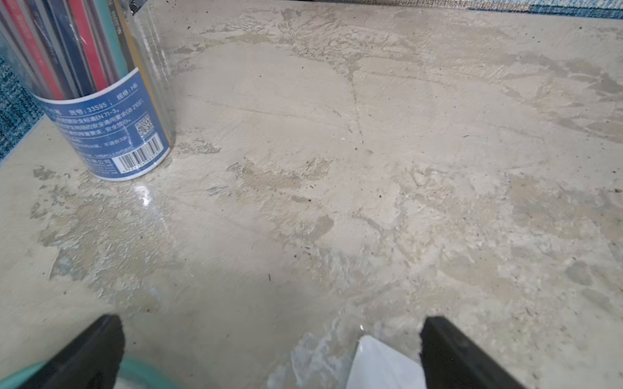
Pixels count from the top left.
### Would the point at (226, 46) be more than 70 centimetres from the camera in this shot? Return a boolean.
False

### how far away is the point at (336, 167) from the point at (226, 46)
Around 18.6 centimetres

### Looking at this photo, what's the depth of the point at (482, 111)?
Around 26.2 centimetres

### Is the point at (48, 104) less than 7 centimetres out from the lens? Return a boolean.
False

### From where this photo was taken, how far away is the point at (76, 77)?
Around 15.5 centimetres

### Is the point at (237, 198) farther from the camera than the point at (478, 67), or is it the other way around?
The point at (478, 67)

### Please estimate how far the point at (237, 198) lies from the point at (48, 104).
Around 12.4 centimetres

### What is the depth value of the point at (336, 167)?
Around 22.4 centimetres

